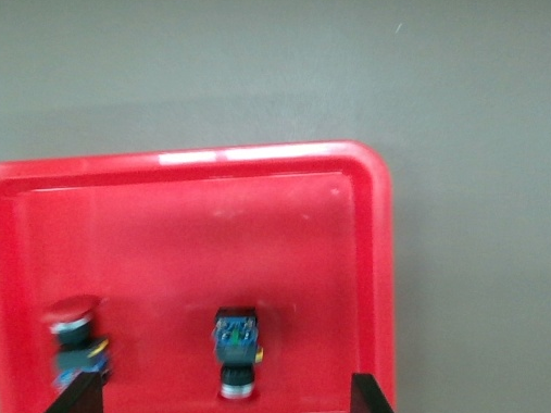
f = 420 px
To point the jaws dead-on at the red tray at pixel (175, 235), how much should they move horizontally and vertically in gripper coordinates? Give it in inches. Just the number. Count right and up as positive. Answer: [-2.3, 1.3]
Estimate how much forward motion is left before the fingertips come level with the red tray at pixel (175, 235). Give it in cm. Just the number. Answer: 20.5
